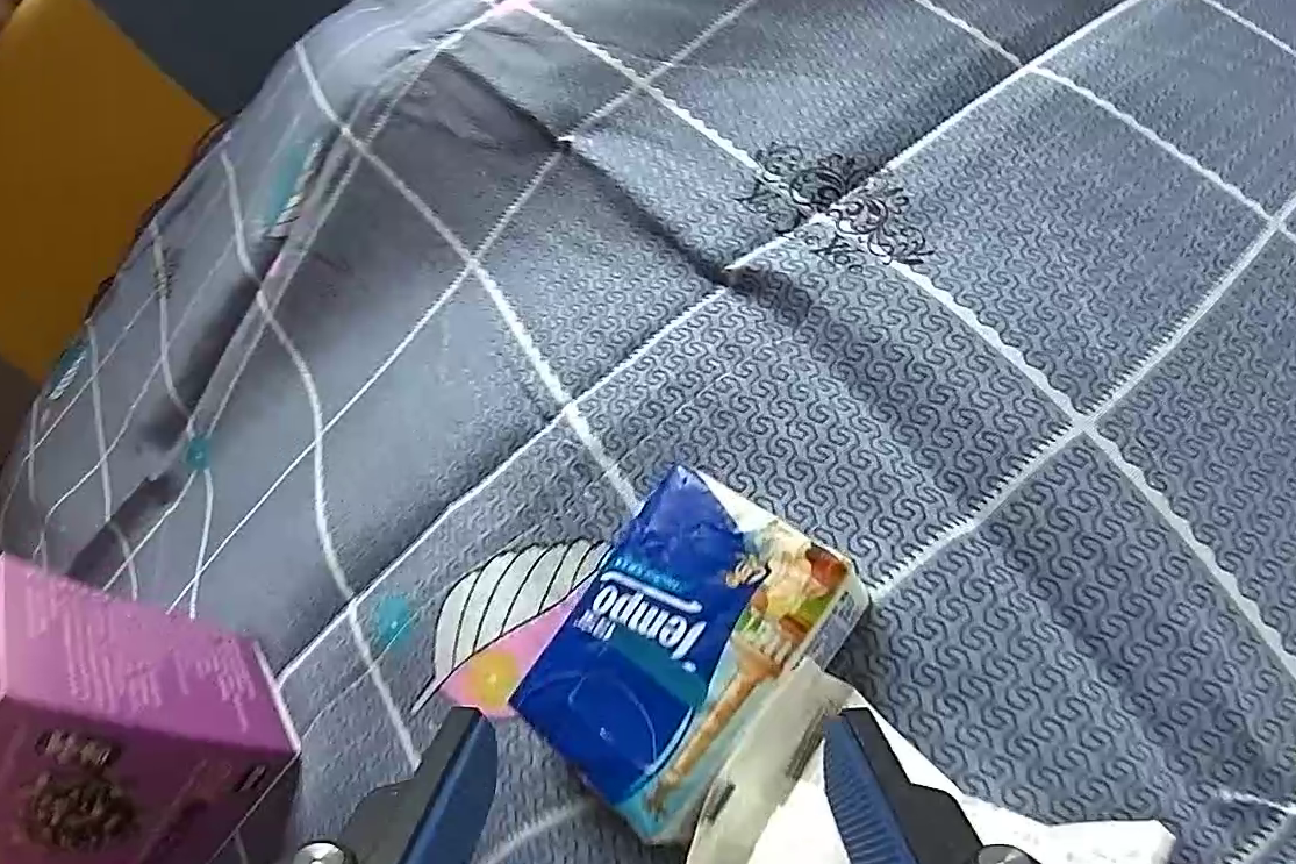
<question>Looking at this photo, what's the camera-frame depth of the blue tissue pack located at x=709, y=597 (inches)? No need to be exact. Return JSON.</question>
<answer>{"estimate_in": 6}</answer>
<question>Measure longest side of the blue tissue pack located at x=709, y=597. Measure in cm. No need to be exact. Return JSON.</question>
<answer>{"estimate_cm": 7}</answer>
